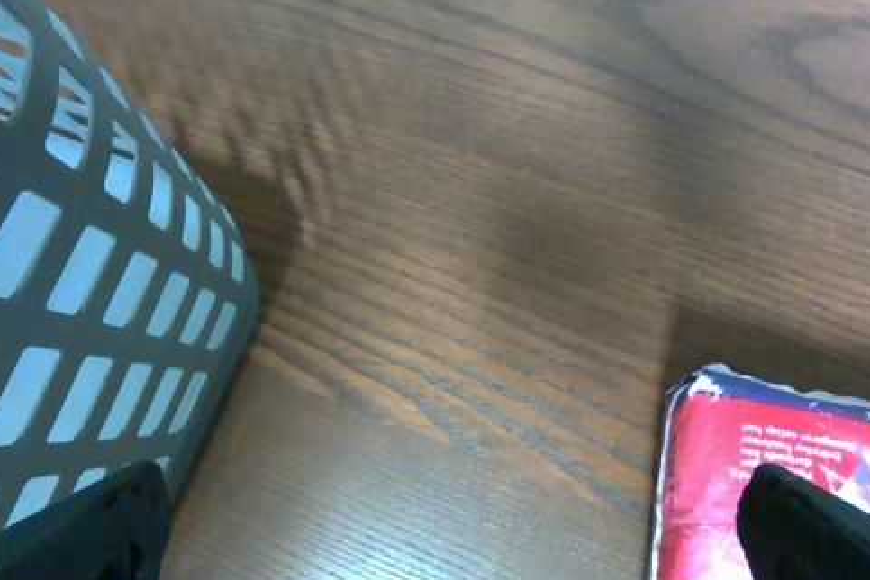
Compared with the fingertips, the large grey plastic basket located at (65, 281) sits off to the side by 10.0 centimetres to the left.
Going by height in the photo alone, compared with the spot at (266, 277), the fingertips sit lower.
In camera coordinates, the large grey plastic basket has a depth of 15.0 centimetres.
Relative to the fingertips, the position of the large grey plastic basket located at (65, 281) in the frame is higher.
